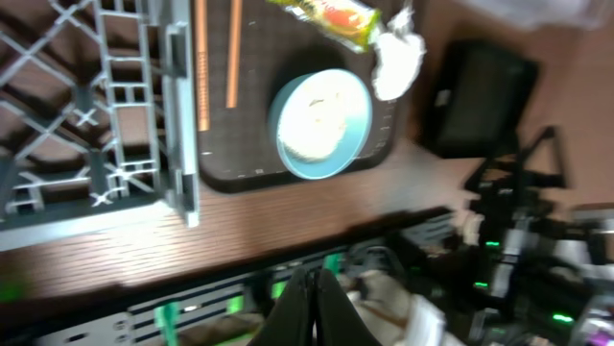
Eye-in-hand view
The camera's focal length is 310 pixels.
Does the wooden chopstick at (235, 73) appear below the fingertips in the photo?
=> No
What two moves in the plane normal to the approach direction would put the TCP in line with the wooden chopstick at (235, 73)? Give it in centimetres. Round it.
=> Left by 7 centimeters, up by 3 centimeters
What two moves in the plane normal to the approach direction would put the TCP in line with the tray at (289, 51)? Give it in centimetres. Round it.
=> Left by 2 centimeters, up by 4 centimeters
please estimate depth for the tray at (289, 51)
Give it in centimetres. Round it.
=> Approx. 33 centimeters
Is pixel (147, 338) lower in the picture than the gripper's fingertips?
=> Yes
